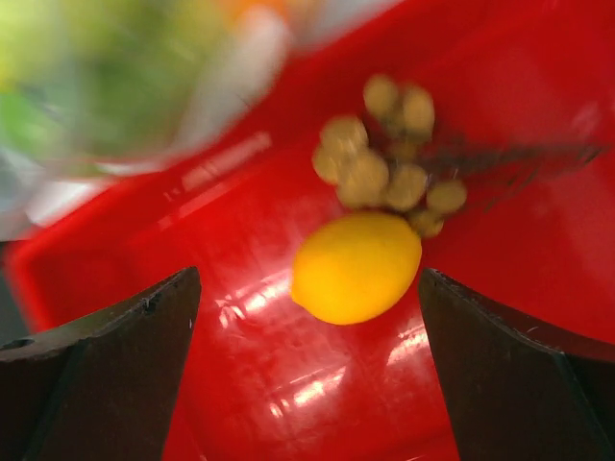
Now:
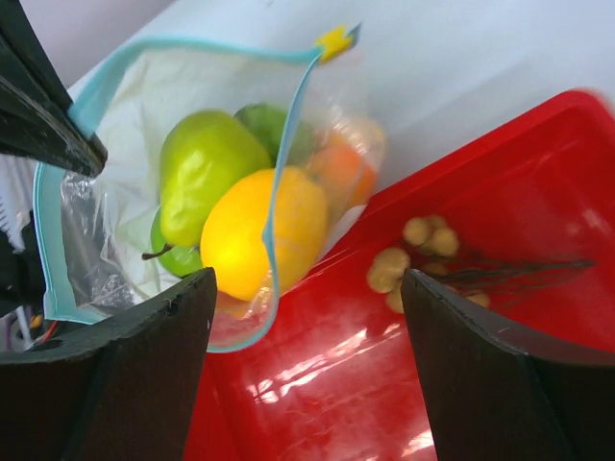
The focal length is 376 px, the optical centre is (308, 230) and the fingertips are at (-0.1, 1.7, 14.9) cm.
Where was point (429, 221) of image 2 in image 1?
[396, 83]
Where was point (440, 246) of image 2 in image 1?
[410, 119]
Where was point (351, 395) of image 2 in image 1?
[298, 314]
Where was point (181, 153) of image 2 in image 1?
out of view
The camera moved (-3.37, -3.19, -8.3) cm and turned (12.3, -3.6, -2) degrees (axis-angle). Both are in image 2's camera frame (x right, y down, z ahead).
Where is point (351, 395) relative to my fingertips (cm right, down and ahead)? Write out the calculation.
In image 1: (298, 314)
Lens distortion: small
Corrected for the turn = (298, 314) rotated by (-12.3, 3.6, 2) degrees = (317, 404)
Parallax in x = 317 − 351 = -34 px
Pixels from centre = 317 − 308 = 9 px
Depth = (focal length × move right − pixels from centre × move ahead) / parallax = (376 × (-3.37) − 9 × (-8.3)) / (-34) = (-1267.12 − (-74.7)) / (-34) = -1192.42 / (-34) = 35.1 cm
Right of the camera ≈ 4.1 cm
Down from the camera ≈ 15.6 cm
From the fingertips = (right, down, depth) − fingertips = (4.1, 15.6, 35.1) − (-0.1, 1.7, 14.9) = (4.2, 13.9, 20.2) cm
Between the fingers? no
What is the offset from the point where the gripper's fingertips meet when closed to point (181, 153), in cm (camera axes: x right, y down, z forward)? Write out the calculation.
In image 1: out of view, so can't triangulate
Depth ≈ 23.3 cm
Right of the camera = (x − centre x) × depth / focal length = (181 − 308) × 23.3 / 376 = -7.9 cm
Down from the camera = (y − centre y) × depth / focal length = (153 − 230) × 23.3 / 376 = -4.8 cm
From the fingertips = (right, down, depth) − fingertips = (-7.9, -4.8, 23.3) − (-0.1, 1.7, 14.9) = (-7.8, -6.5, 8.4) cm
Between the fingers? no
